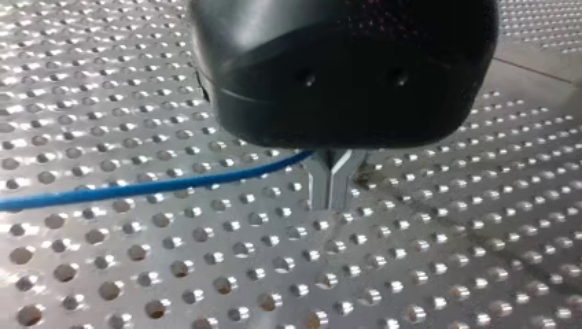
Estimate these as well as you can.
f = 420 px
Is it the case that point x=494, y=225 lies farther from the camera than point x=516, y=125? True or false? false
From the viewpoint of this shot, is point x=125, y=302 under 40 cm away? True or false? true
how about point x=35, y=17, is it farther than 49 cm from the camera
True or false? false
